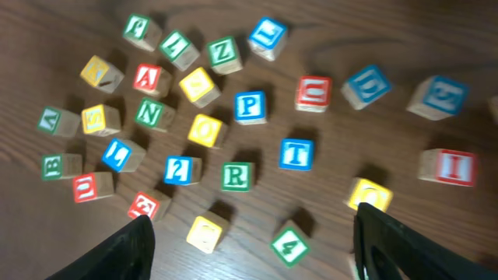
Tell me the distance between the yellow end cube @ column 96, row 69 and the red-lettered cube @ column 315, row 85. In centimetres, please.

roughly 26.4 centimetres

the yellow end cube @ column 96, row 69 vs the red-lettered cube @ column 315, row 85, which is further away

I'd go with the yellow end cube.

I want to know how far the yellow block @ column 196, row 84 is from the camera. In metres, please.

Roughly 0.282 metres.

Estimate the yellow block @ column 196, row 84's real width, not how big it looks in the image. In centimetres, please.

3.2 centimetres wide.

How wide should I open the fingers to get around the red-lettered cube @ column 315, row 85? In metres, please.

Probably around 0.033 metres.

